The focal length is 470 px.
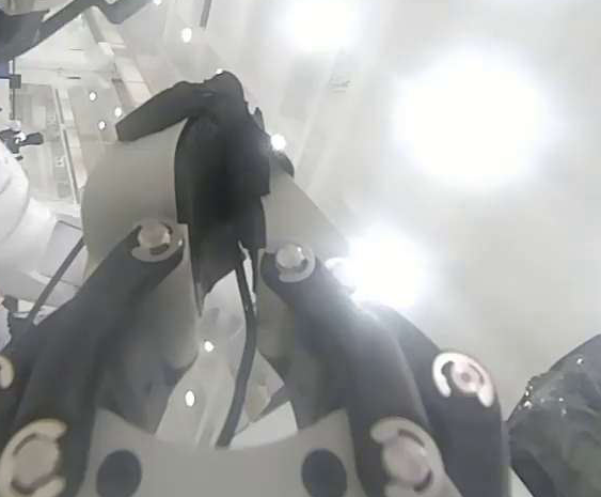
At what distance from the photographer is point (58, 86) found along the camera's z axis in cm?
707.7

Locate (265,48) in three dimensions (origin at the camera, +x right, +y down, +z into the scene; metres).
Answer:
(-0.555, -3.080, 6.801)

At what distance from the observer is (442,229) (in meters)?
5.909

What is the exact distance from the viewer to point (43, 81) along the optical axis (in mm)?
7047

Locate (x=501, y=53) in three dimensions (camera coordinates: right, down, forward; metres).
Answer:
(2.164, -2.173, 5.216)

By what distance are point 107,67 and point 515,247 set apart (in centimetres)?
658.7

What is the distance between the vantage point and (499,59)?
206.18 inches

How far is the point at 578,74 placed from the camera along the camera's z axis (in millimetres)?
4863

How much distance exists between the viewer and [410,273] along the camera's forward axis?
6.217 metres

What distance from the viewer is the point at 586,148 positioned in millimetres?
4939

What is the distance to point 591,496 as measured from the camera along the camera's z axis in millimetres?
522

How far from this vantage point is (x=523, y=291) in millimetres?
5541

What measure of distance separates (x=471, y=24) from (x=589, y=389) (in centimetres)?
573.6

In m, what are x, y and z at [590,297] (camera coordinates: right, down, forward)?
(2.680, 0.347, 5.201)
